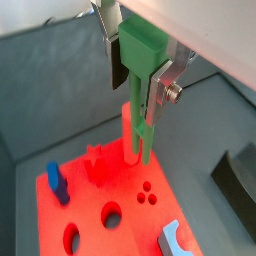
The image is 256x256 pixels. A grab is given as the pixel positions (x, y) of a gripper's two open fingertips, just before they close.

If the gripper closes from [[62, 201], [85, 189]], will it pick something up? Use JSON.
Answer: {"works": false, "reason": "finger_hits_object"}

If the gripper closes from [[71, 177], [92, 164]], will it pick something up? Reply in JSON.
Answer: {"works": false, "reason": "misses"}

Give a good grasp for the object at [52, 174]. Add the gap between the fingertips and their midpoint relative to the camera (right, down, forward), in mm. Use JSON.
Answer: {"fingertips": [[48, 191], [70, 179]], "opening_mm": 40, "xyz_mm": [-114, 74, 273]}

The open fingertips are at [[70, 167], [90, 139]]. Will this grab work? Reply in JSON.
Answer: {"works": false, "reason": "misses"}

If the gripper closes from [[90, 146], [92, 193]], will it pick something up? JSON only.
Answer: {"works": true}

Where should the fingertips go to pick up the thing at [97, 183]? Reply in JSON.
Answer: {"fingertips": [[80, 173], [110, 159]]}

